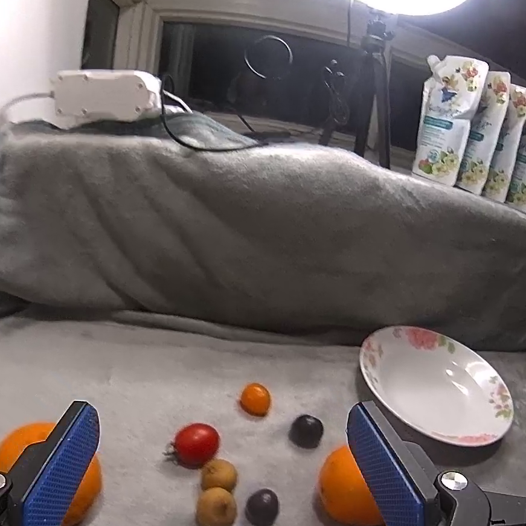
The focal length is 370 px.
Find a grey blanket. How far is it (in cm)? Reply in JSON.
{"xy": [296, 237], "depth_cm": 34.3}
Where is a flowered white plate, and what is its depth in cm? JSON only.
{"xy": [433, 382], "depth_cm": 35.4}
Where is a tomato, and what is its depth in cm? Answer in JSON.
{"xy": [195, 442], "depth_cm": 25.1}
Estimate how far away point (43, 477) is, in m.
0.07
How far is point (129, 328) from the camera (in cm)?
39.6
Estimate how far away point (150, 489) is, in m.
0.23
